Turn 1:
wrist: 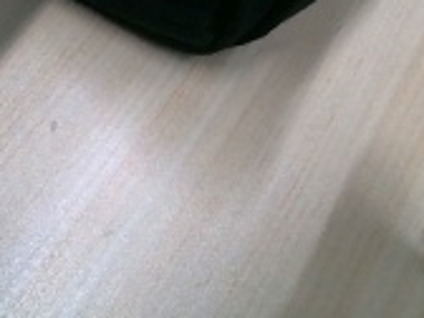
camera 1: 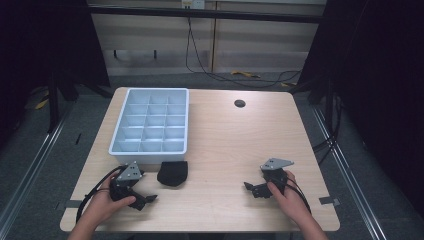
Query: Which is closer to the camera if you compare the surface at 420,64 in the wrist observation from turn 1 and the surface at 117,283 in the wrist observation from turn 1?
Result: surface at 117,283 in the wrist observation from turn 1
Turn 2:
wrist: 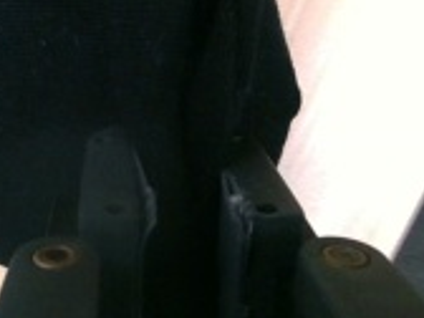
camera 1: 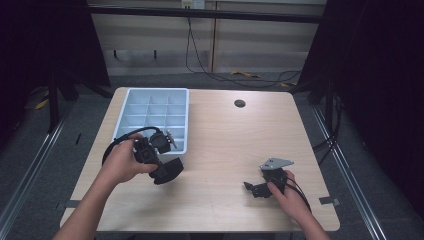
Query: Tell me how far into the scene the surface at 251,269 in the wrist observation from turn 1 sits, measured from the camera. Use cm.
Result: 9.9
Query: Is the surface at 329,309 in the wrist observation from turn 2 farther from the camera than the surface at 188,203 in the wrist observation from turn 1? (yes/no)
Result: no
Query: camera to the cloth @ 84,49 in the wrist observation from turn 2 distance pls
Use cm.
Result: 9.4
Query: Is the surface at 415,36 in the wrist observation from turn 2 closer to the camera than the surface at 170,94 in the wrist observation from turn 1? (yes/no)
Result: no
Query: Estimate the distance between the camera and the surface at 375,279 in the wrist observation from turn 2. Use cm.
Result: 7.2
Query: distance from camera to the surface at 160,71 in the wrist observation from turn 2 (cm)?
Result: 9.4
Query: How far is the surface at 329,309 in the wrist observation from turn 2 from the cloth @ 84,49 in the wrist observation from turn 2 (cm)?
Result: 5.8
